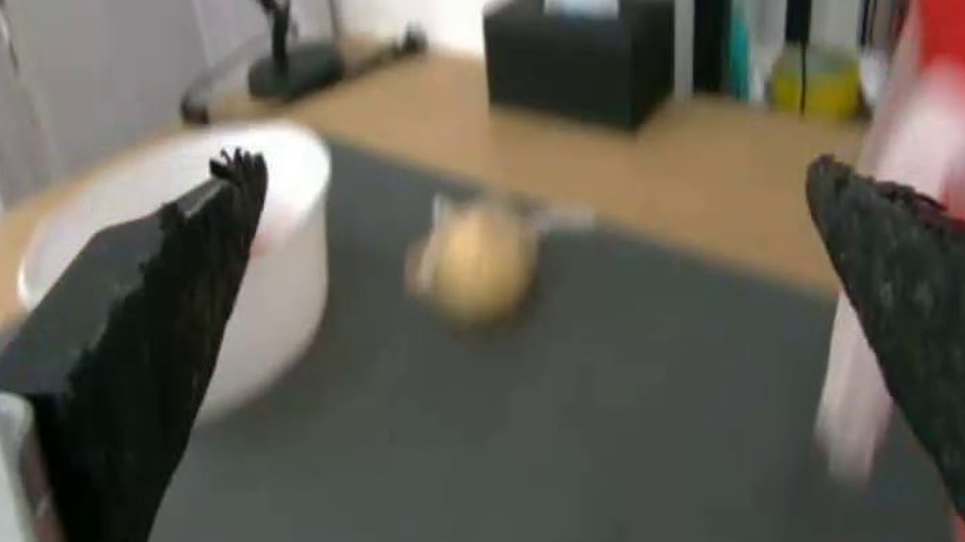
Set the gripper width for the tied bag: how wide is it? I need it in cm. It measures about 9.2 cm.
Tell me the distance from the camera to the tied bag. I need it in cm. 52.3 cm.
